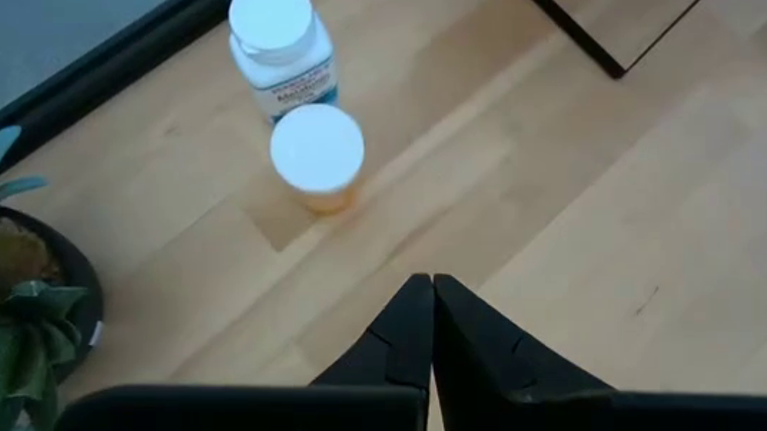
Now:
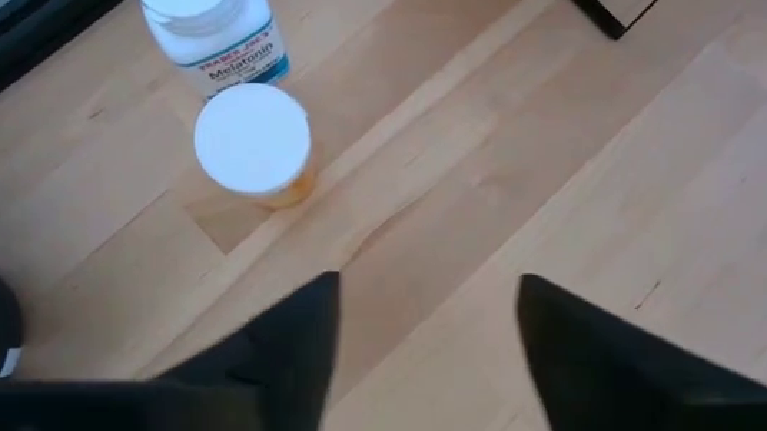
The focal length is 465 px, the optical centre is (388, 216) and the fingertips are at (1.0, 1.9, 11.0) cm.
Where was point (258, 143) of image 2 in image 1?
[323, 151]
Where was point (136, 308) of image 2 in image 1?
[200, 295]
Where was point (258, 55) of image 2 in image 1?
[317, 83]
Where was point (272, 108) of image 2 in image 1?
[334, 123]
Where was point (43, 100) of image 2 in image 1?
[128, 117]
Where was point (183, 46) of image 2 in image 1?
[262, 73]
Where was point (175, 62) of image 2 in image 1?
[253, 85]
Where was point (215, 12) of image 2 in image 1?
[294, 45]
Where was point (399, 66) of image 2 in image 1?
[432, 96]
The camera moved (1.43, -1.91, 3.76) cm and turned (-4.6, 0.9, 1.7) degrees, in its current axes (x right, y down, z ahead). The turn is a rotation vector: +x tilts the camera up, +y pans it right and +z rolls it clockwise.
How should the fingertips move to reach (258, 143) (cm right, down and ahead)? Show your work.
Same point in image 1: (323, 151)
Lens distortion: small
Corrected for the turn = (323, 151) rotated by (4.6, -0.9, -1.7) degrees = (312, 114)
Parallax in x = 312 − 258 = 54 px
Pixels from centre = 312 − 388 = -76 px
Depth = (focal length × move right − pixels from centre × move ahead) / parallax = (465 × 1.43 − (-76) × 3.76) / 54 = (664.95 − (-285.76)) / 54 = 950.71 / 54 = 17.6 cm
Right of the camera = (x − centre x) × depth / focal length = (258 − 388) × 17.6 / 465 = -4.9 cm
Down from the camera = (y − centre y) × depth / focal length = (143 − 216) × 17.6 / 465 = -2.8 cm
Offset = (right, down, depth) − fingertips = (-4.9, -2.8, 17.6) − (1.0, 1.9, 11.0) = (-5.9, -4.7, 6.6) cm
Between the fingers? no
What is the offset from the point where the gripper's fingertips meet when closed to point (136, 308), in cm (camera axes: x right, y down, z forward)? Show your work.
Same point in image 1: (200, 295)
Lens distortion: small
Corrected for the turn = (200, 295) rotated by (4.6, -0.9, -1.7) degrees = (195, 263)
Parallax in x = 195 − 136 = 59 px
Pixels from centre = 195 − 388 = -193 px
Depth = (focal length × move right − pixels from centre × move ahead) / parallax = (465 × 1.43 − (-193) × 3.76) / 59 = (664.95 − (-725.68)) / 59 = 1390.63 / 59 = 23.6 cm
Right of the camera = (x − centre x) × depth / focal length = (136 − 388) × 23.6 / 465 = -12.8 cm
Down from the camera = (y − centre y) × depth / focal length = (308 − 216) × 23.6 / 465 = 4.7 cm
Offset = (right, down, depth) − fingertips = (-12.8, 4.7, 23.6) − (1.0, 1.9, 11.0) = (-13.8, 2.8, 12.6) cm
Between the fingers? no
